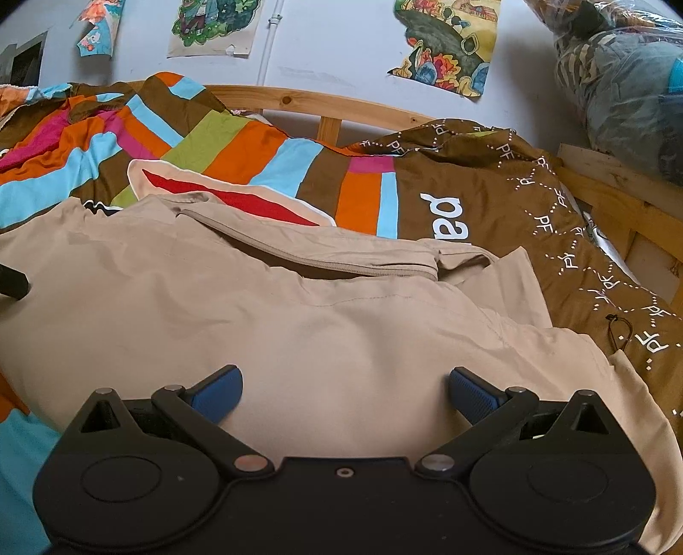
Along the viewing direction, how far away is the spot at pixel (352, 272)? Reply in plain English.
About 9.0 inches from the camera.
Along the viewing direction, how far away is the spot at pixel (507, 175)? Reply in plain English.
About 19.9 inches from the camera.
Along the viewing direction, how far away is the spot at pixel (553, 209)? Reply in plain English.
About 16.7 inches from the camera.
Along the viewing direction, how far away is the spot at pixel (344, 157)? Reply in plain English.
About 24.4 inches from the camera.
